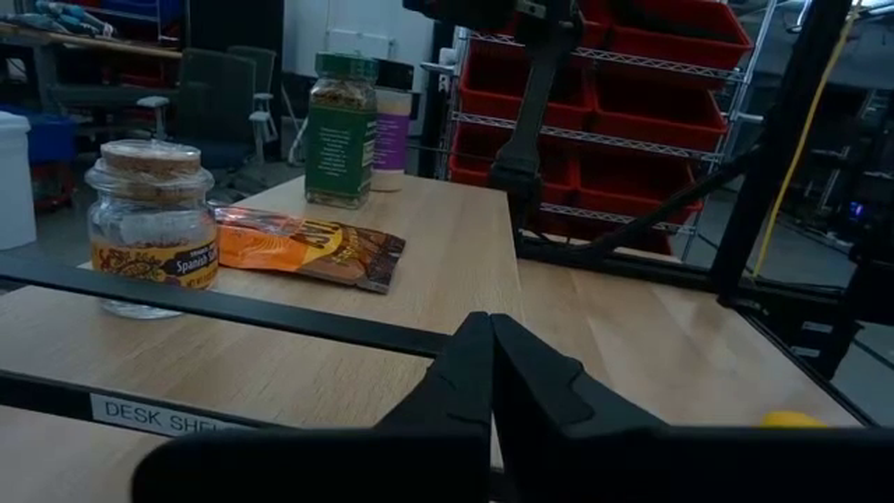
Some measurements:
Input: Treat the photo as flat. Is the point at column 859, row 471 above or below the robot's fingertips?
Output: below
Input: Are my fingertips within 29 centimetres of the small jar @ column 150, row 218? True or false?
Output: true
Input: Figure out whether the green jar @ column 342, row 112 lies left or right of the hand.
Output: left
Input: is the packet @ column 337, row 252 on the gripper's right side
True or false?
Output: false
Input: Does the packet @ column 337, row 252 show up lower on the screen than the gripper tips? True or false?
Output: false
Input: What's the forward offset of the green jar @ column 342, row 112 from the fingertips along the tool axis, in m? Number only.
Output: 0.257
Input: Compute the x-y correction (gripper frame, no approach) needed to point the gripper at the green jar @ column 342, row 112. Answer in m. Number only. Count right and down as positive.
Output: -0.091, -0.042
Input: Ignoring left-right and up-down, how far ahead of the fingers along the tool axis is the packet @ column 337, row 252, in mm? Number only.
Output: 136
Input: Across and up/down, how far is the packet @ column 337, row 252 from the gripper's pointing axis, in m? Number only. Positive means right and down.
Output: -0.072, 0.027
